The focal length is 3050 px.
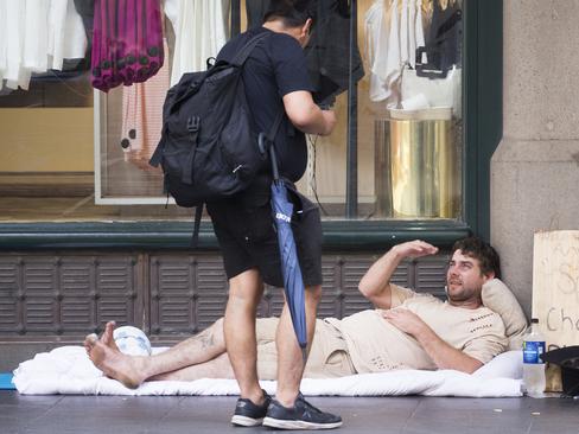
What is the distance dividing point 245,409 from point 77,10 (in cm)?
456

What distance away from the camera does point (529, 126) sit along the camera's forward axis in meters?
16.0

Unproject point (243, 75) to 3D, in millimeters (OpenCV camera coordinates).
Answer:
(-189, -586, 12621)

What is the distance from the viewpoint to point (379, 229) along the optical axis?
16901 millimetres

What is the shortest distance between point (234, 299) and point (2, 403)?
218cm

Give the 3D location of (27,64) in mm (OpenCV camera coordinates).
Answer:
(-1479, -862, 17285)

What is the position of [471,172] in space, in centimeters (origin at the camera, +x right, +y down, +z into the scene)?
(99, -24, 1665)

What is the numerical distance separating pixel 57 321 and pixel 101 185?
0.88 m

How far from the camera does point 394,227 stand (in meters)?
16.9

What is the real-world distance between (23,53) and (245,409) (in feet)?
15.1

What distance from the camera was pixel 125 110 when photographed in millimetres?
17341

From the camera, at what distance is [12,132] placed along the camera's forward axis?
1736 cm

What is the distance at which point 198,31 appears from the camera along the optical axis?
56.7 feet

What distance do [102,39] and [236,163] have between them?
492cm

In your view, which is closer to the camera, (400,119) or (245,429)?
(245,429)

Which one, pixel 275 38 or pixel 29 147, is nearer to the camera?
pixel 275 38

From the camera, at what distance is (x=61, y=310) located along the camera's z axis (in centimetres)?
1692

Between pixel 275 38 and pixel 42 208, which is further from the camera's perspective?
pixel 42 208

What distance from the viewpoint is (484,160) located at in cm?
1657

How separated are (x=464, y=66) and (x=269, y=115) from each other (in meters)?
4.11

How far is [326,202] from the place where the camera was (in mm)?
17296
